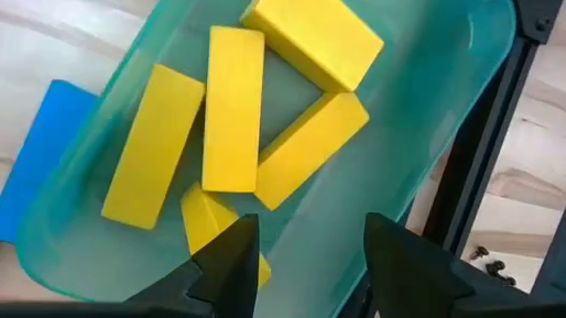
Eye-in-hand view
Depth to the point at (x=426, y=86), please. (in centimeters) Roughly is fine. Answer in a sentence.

Its depth is about 19 centimetres.

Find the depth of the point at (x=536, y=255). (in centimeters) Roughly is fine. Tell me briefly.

30 centimetres from the camera.

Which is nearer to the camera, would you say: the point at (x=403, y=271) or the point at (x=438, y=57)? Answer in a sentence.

The point at (x=403, y=271) is the nearer one.

